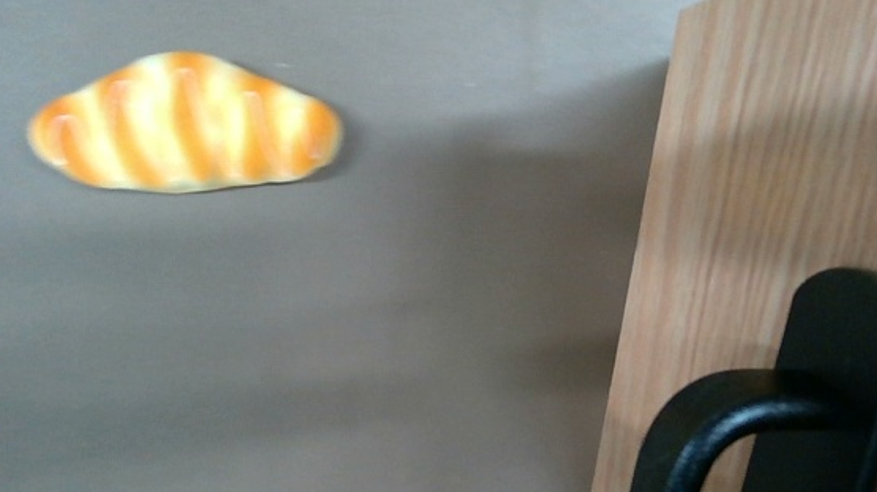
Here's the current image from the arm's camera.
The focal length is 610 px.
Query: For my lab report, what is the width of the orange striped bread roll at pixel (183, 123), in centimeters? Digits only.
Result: 6
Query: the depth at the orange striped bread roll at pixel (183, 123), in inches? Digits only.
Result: 11
